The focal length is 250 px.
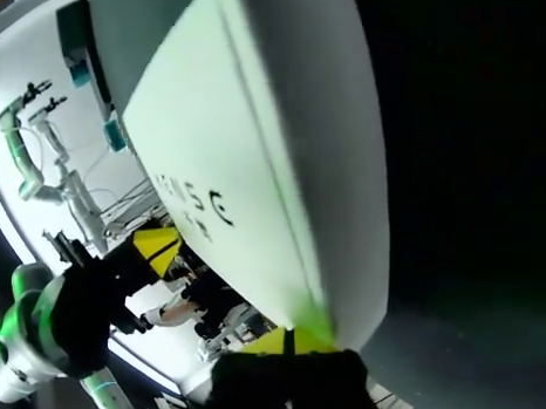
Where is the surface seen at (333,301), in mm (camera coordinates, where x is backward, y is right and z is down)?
(-67, 18, 28)

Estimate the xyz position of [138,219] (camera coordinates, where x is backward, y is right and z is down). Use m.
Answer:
(-1.830, -1.119, 0.099)

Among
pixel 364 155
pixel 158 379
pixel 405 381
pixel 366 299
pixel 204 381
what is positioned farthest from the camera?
pixel 204 381

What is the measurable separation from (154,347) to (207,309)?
6.162ft

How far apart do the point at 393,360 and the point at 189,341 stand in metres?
4.29

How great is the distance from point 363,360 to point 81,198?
5.731ft

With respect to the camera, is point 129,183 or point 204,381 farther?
point 204,381

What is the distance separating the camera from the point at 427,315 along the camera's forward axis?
83 mm

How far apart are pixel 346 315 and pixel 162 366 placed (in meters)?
4.75

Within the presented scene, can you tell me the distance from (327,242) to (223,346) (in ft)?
13.48

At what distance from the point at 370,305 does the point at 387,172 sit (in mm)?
53

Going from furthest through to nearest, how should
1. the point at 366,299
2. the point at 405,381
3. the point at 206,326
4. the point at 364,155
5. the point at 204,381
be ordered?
the point at 204,381, the point at 206,326, the point at 405,381, the point at 366,299, the point at 364,155

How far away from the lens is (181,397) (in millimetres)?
3179

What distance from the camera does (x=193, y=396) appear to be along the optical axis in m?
3.37

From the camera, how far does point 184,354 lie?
353.2 cm

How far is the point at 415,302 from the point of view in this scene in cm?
8.7

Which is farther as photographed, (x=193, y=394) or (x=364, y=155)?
(x=193, y=394)

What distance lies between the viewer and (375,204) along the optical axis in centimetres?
7.1

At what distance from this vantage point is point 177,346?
340.8cm

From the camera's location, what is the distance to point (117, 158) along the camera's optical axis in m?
2.50

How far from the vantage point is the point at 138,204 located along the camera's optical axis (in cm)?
165.5

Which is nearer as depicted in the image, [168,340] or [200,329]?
[200,329]

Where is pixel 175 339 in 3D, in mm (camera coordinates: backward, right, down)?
(-3342, -1639, 2142)
